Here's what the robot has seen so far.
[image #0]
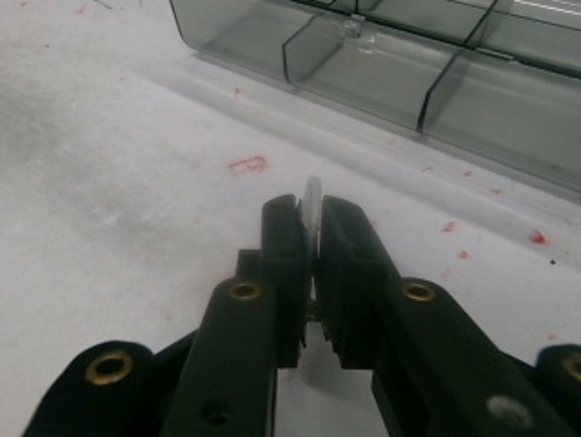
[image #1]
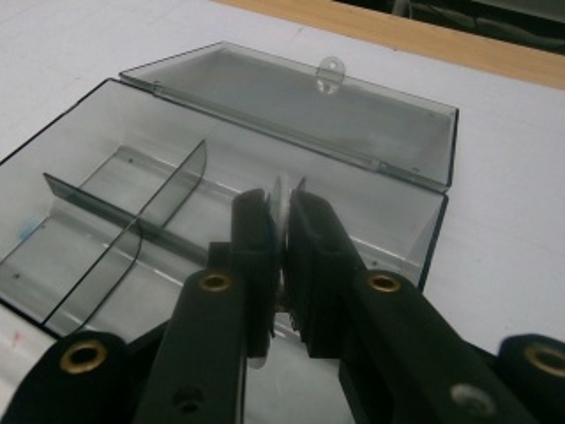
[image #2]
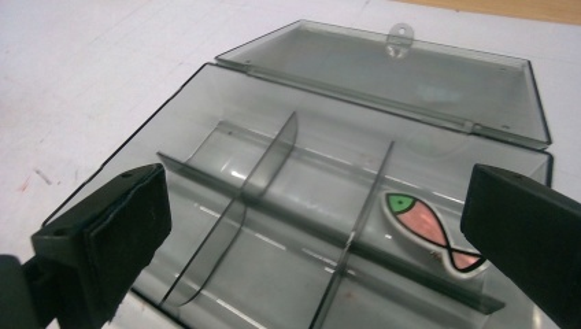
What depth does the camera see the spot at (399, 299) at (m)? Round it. The depth is 0.13 m.
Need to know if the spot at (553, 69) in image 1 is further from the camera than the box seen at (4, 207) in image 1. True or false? true
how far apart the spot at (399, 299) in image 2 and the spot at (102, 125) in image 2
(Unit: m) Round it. Approximately 0.24 m.
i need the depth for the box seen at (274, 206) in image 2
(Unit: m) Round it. I'd estimate 0.17 m.
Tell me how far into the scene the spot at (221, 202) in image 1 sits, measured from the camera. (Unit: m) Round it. 0.21 m.
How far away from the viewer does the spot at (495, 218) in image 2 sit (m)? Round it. About 0.08 m.
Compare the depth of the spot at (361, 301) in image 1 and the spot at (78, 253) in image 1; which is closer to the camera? The spot at (361, 301) in image 1, by the look of it.
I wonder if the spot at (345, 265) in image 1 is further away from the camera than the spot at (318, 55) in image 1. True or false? false
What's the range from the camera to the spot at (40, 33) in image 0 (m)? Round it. It's 0.22 m away.
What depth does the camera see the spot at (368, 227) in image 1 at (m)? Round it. Close to 0.20 m.
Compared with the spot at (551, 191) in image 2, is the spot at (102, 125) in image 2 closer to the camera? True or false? false
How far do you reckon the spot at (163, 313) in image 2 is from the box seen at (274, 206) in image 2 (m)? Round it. Best guess: 0.08 m.
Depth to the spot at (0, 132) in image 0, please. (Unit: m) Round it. Roughly 0.17 m from the viewpoint.
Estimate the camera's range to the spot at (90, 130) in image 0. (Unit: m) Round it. I'd estimate 0.17 m.
